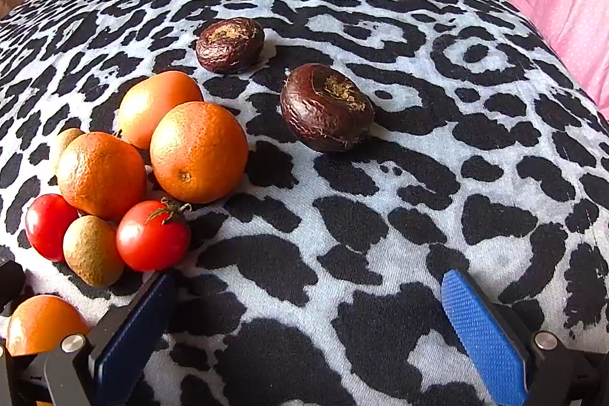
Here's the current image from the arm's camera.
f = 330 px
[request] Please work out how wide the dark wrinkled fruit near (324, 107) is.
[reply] 4.1 centimetres
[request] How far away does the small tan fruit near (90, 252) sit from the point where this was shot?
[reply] 9.8 centimetres
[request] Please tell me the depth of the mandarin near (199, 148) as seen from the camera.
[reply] 11.0 centimetres
